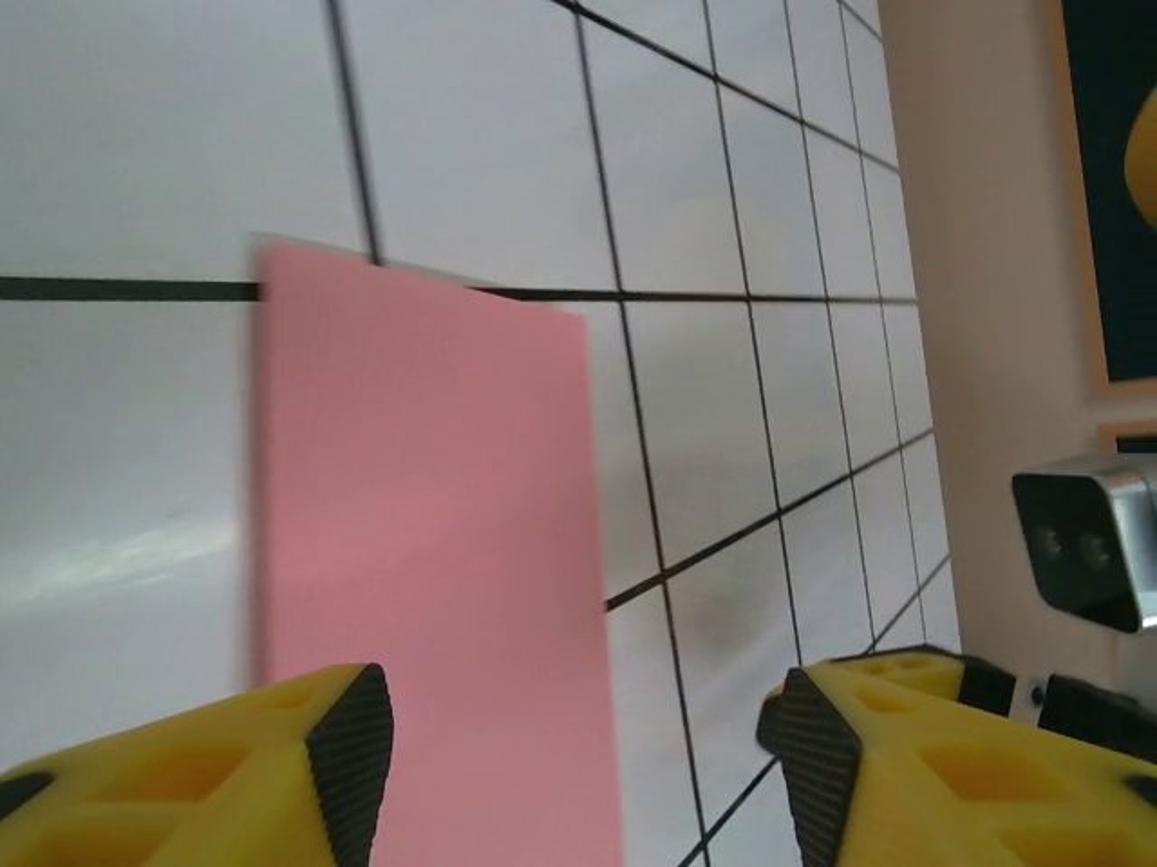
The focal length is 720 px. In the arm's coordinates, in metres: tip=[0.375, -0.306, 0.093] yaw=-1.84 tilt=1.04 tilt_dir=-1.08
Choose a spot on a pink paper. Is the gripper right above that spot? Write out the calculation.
Pink paper: at (427, 533)
Spot straight below the gripper: (269, 650)
Gap right in the image ≈ 0.038 m
Gap up in the image ≈ 0.025 m
Image right, in the arm's axes = (cos(yaw), sin(yaw)) = (cos(-1.84), sin(-1.84)) = (-0.266, -0.964)
Image up, in the arm's axes = (-sin(yaw), cos(yaw)) = (0.964, -0.266)
Move = gap right × image right + gap up × image up = 0.038 × (-0.266, -0.964) + 0.025 × (0.964, -0.266) = (0.014, -0.043) m
Goal = tip + move = (0.375, -0.306) + (0.014, -0.043) = (0.389, -0.349) m
Length of the move = √(0.014² + (-0.043)²) = 0.045 m
Lined up (within 0.02 m)? 0.045 ≥ 0.02, so no
